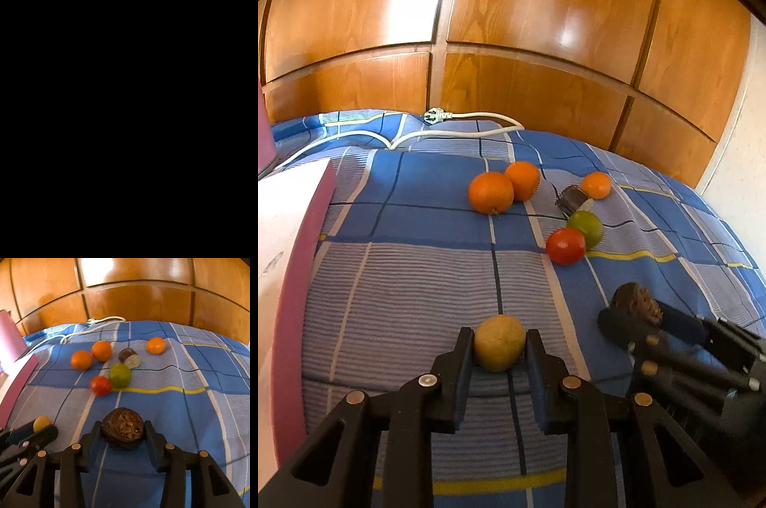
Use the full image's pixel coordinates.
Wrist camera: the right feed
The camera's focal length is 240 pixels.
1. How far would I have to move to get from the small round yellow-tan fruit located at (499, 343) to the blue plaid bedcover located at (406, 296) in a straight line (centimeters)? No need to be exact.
7
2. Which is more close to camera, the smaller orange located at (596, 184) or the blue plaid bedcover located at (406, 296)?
blue plaid bedcover
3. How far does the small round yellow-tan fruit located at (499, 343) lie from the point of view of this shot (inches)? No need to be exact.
4
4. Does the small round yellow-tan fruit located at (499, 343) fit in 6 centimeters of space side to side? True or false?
true
